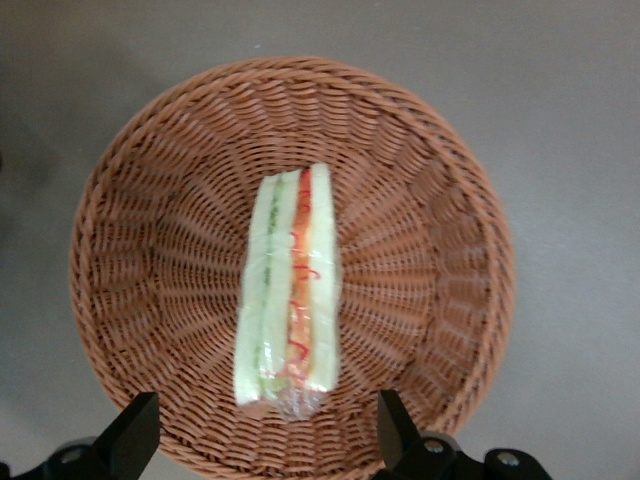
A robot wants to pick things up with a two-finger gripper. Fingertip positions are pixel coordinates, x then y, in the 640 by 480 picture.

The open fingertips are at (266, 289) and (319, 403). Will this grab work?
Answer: No

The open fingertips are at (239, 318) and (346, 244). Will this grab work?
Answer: No

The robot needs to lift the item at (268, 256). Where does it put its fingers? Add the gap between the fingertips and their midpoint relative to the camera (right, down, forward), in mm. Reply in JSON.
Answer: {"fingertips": [[225, 283], [358, 280]], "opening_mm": 78, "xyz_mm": [-19, 21, 223]}

